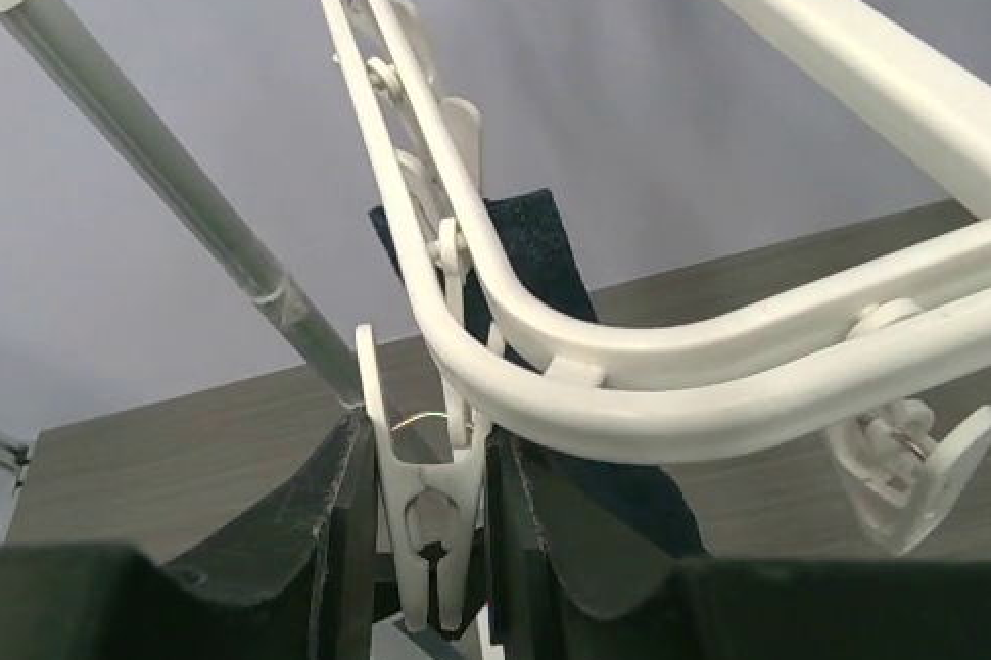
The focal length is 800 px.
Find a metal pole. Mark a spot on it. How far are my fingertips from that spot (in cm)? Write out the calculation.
Where the fingertips would meet: at (441, 441), depth ≈ 14.9 cm
Metal pole: at (41, 23), depth ≈ 24.9 cm
Ahead = object depth - fingertip depth = 24.9 - 14.9 = 10.0 cm
Right of the fingertips ≈ -12.7 cm
Down from the fingertips ≈ -11.9 cm
Straight-line distance = √(ahead² + right² + down²) = √(10.0² + (-12.7)² + (-11.9)²) = 20.1 cm
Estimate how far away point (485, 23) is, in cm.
51.7
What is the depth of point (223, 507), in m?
0.782
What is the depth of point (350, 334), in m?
0.798
